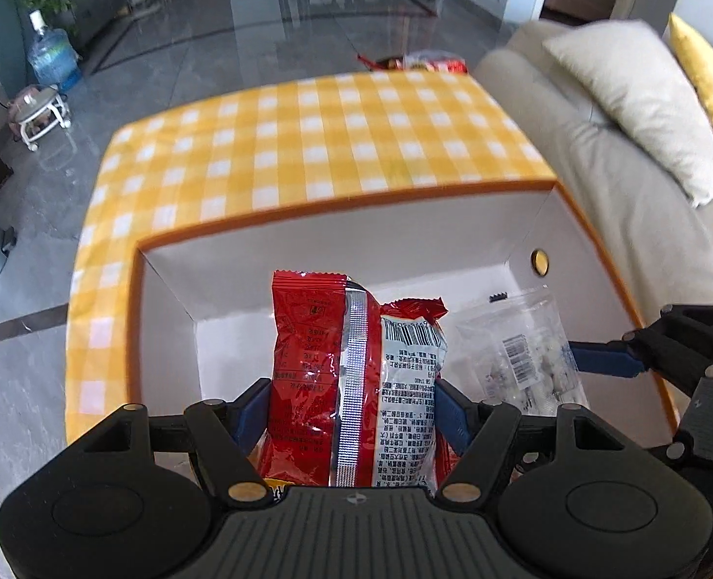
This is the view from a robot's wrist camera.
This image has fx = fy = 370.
how much farther is pixel (156, 25) compared to pixel (217, 108)
1) 1.31 m
2) 0.68 m
-> 1
Is the red bag at pixel (354, 384) in excess of 0.3 m from the lens?
1) Yes
2) No
-> 2
Could you estimate how far pixel (166, 105) is from the camera?
1) 0.56 m
2) 1.17 m
-> 2
